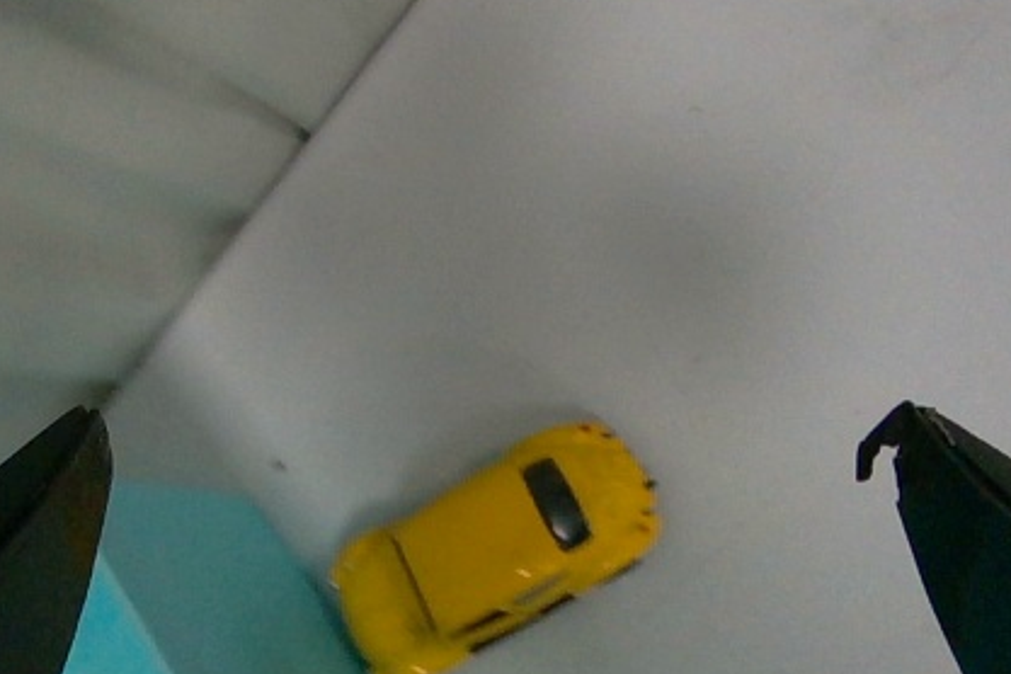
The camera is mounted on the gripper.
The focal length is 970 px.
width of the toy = 2 inches.
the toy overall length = 4 inches.
